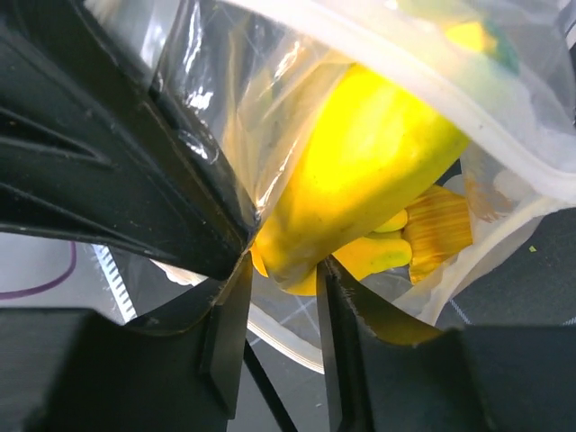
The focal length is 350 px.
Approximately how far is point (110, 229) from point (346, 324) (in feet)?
0.175

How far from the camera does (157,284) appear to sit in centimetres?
40.2

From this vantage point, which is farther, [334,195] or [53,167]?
[334,195]

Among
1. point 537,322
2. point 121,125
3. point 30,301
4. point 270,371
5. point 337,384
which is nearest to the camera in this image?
point 121,125

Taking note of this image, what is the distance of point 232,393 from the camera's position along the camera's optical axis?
9.6cm

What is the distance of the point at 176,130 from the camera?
70 millimetres

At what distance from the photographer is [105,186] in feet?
0.204

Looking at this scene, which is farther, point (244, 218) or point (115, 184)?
point (244, 218)

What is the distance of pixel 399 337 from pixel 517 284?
0.758 feet

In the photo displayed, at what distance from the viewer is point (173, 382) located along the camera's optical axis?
0.189ft

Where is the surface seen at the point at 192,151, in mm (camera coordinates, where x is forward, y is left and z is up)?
(72, 20, 13)

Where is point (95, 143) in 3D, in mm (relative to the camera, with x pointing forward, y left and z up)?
(56, 31, 12)

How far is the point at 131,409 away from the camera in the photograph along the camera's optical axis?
0.045 metres

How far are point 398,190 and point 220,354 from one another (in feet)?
0.185

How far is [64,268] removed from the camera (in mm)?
482

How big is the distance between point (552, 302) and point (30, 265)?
59.8 cm

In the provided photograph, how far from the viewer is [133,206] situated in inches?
2.55

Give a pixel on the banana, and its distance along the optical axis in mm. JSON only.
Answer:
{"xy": [360, 172], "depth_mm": 80}
